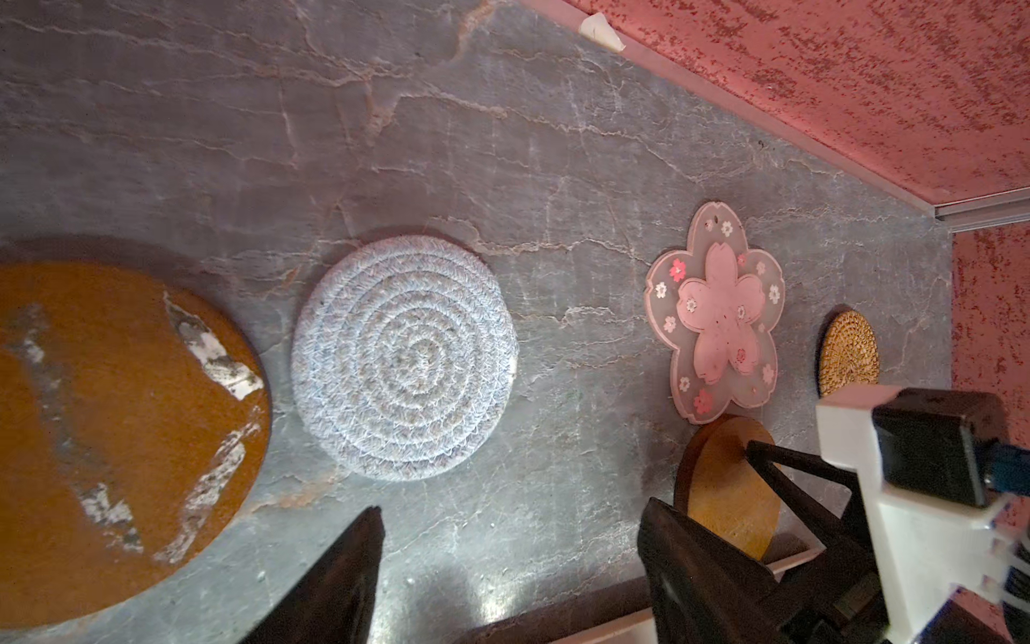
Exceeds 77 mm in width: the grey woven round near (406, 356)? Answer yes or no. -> Yes.
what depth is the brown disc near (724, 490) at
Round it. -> 26 cm.
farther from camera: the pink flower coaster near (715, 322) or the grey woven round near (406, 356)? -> It's the pink flower coaster.
